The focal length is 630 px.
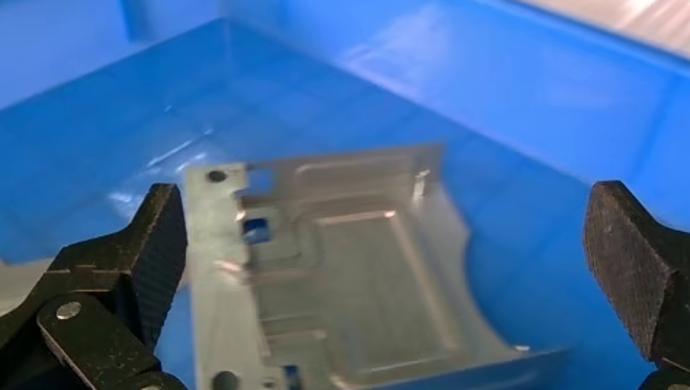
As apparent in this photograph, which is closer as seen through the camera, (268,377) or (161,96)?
(268,377)

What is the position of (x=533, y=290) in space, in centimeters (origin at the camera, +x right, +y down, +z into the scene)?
(7.2, 3.6, 24.4)

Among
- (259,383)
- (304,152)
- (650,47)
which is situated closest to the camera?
(259,383)

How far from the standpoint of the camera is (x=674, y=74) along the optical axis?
0.248m

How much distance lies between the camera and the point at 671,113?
25.6 centimetres

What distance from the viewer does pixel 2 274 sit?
0.222 metres

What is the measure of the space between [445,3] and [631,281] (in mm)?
204

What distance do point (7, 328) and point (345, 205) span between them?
6.63 inches

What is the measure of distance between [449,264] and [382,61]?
0.476ft

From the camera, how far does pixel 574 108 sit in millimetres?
284

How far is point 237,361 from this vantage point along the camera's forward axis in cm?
18.5

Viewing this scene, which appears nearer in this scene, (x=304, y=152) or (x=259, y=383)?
(x=259, y=383)

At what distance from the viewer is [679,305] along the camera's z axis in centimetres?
11.9

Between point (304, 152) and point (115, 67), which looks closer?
point (304, 152)

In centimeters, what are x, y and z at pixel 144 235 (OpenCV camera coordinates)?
(-4.1, 0.8, 13.0)

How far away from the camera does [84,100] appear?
1.118 feet

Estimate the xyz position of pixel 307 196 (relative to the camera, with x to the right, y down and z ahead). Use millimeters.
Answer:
(-15, 0, 261)

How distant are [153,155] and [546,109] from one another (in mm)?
189

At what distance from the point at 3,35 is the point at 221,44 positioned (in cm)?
12.4

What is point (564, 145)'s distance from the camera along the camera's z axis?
0.295 m

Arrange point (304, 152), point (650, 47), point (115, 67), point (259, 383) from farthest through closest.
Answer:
point (115, 67) → point (304, 152) → point (650, 47) → point (259, 383)

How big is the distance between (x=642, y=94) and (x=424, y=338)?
0.138 meters

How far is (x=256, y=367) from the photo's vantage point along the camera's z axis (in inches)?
7.23
